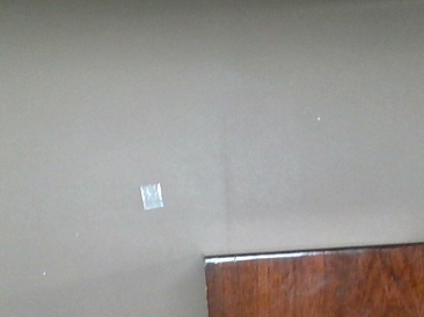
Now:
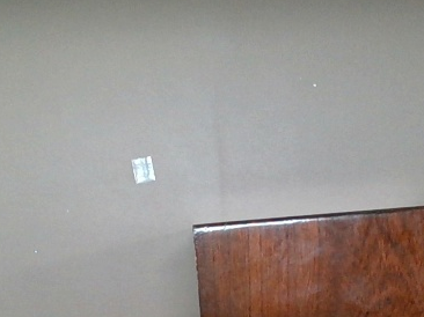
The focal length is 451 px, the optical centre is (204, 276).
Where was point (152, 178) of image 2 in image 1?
[160, 205]
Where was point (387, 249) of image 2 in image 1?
[390, 282]
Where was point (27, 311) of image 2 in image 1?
out of view
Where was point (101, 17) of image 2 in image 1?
[115, 51]
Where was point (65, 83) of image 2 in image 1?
[79, 112]
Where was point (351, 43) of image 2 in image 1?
[354, 80]
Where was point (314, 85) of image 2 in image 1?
[318, 118]
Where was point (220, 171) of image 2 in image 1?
[227, 199]
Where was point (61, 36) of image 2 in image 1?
[77, 67]
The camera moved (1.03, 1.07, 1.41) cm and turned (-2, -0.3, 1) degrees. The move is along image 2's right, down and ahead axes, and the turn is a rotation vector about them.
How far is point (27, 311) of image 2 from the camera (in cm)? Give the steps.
Same point in image 1: out of view, so can't triangulate
Depth by eye ≈ 56.5 cm
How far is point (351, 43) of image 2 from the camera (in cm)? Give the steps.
Same point in image 1: (354, 80)
Lens distortion: small
With the camera's turn undone = (354, 80) rotated by (2, 0.3, -1) degrees = (355, 58)
Shift in y = 58 − 43 = 15 px
Pixels from centre = 58 − 276 = -218 px
Depth = (focal length × move down − pixels from centre × move ahead) / shift = (451 × 1.07 − (-218) × 1.41) / 15 = (482.57 − (-307.38)) / 15 = 789.95 / 15 = 52.7 cm
